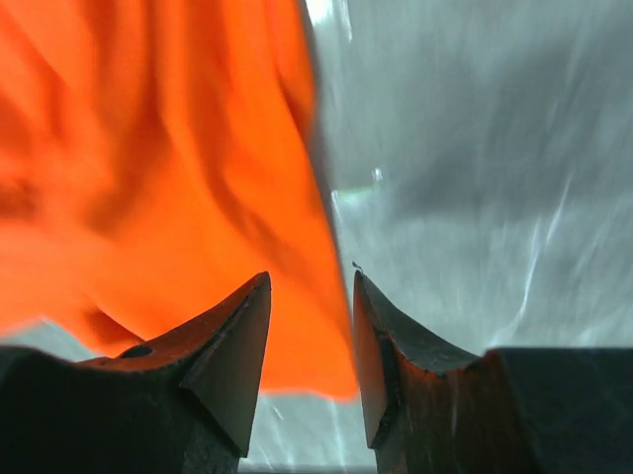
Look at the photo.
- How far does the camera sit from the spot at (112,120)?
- About 17.4 cm
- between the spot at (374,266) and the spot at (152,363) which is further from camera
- The spot at (374,266)
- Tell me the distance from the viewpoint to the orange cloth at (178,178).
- About 18.8 cm
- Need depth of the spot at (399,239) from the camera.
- About 17.7 cm
